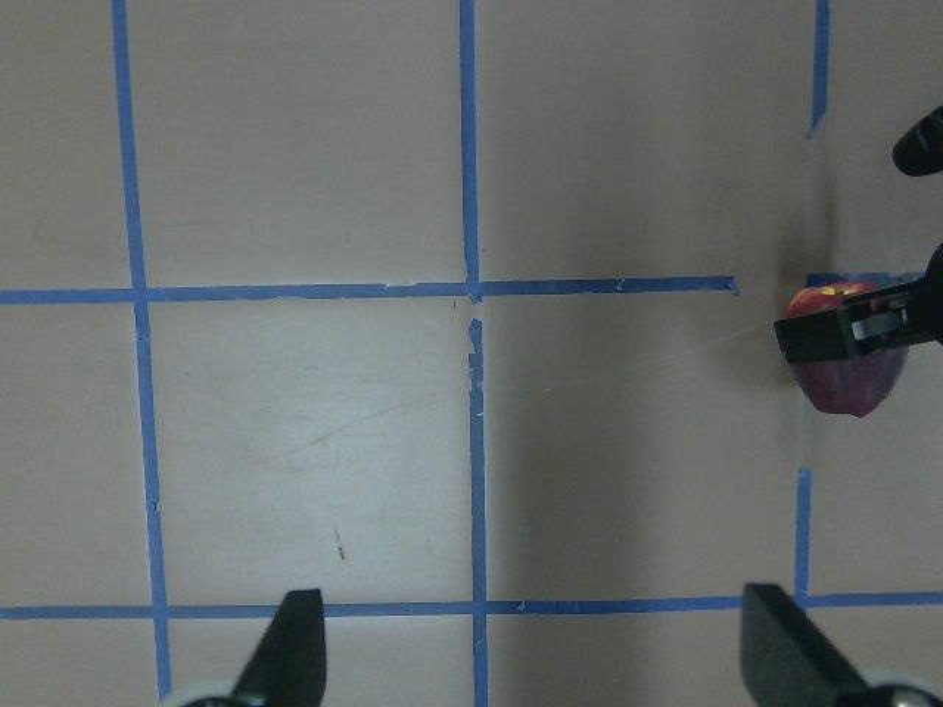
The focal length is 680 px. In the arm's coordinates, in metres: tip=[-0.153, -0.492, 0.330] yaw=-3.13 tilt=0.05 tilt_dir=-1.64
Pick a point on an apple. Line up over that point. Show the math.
Apple: at (849, 386)
Going straight down, the gripper lands at: (494, 406)
Gap right in the image ≈ 0.221 m
Gap up in the image ≈ 0.016 m
Image right, in the arm's axes = (cos(yaw), sin(yaw)) = (cos(-3.13), sin(-3.13)) = (-1.000, -0.012)
Image up, in the arm's axes = (-sin(yaw), cos(yaw)) = (0.012, -1.000)
Move = gap right × image right + gap up × image up = 0.221 × (-1.000, -0.012) + 0.016 × (0.012, -1.000) = (-0.221, -0.019) m
Target = tip + move = (-0.153, -0.492) + (-0.221, -0.019) = (-0.374, -0.511) m
Distance to move = √((-0.221)² + (-0.019)²) = 0.222 m
Lined up before the move (within 0.02 m)? 0.222 ≥ 0.02, so no
